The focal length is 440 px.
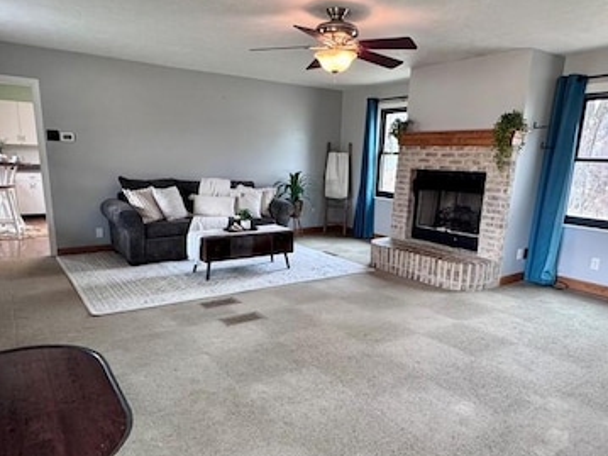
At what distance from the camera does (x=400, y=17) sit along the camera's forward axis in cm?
361

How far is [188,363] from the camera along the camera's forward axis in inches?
109

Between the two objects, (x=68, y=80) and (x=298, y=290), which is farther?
(x=68, y=80)

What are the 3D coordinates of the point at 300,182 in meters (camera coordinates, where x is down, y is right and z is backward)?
(-0.72, -0.05, -7.52)

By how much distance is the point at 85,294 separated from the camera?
4.06m

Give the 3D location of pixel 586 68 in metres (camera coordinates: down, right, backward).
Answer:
(-1.56, 2.82, -4.52)

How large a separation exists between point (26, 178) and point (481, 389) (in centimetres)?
786

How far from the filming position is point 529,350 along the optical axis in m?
3.10

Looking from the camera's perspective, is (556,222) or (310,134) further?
(310,134)

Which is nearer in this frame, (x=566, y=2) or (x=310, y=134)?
(x=566, y=2)

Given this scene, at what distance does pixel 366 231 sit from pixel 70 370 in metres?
5.28

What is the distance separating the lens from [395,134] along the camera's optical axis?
5615mm

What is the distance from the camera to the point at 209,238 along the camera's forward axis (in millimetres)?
4509

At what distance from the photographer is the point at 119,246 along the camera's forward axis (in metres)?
5.46

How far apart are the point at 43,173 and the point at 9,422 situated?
3953mm

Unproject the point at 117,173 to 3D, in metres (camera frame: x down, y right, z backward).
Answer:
(-0.67, -2.41, -5.88)

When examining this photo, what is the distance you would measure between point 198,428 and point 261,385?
1.63 ft

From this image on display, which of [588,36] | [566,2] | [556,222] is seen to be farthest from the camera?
[556,222]

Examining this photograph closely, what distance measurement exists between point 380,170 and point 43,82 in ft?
15.3

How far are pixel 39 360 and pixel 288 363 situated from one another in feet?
5.22

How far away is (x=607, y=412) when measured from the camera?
91.2 inches

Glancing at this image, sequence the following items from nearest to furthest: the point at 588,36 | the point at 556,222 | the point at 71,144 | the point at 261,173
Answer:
the point at 588,36 < the point at 556,222 < the point at 71,144 < the point at 261,173

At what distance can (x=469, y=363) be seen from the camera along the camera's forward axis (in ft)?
9.41
